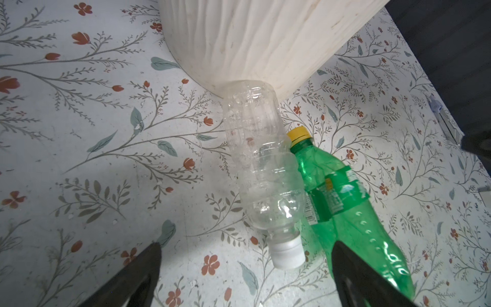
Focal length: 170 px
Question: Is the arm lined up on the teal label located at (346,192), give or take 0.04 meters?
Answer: No

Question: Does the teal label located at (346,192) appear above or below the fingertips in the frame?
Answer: Above

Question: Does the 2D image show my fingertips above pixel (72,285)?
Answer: Yes

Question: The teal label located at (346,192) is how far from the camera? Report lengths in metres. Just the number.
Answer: 0.151

